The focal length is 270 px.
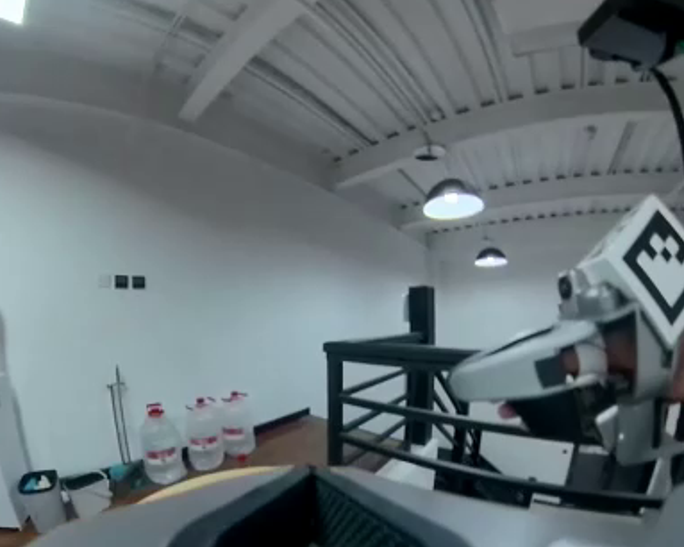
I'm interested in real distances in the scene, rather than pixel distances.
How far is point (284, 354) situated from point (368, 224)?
2131 mm

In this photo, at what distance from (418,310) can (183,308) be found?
61.52 inches

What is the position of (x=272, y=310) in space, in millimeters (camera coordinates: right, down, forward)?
(-580, 294, 2183)

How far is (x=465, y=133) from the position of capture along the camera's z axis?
85.80 inches

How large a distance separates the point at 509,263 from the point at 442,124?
135.76 inches

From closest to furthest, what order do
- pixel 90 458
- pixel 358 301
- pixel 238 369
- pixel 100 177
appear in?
1. pixel 90 458
2. pixel 100 177
3. pixel 238 369
4. pixel 358 301

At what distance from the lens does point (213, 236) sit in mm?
1849

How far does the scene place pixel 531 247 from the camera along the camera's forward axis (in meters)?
4.565

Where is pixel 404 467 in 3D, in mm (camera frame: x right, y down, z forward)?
(402, 1088, 1279)

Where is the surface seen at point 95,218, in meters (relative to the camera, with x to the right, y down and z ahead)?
(-1.384, -0.412, 1.221)

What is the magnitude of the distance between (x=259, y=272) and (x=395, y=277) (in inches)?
98.23

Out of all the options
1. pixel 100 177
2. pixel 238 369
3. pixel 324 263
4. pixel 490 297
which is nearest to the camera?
pixel 100 177

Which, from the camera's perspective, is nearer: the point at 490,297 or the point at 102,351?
the point at 102,351

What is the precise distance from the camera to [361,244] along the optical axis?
11.311ft

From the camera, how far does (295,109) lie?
2.149 metres

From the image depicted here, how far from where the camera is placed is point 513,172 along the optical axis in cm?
316.0

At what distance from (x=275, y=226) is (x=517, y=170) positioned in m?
2.925

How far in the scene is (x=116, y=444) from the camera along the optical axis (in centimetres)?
102.7

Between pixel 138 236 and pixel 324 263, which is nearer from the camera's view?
pixel 138 236

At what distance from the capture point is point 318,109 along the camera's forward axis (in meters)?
2.147

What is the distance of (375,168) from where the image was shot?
2690 millimetres

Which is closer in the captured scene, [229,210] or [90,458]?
[90,458]

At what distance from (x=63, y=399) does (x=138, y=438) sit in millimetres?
521
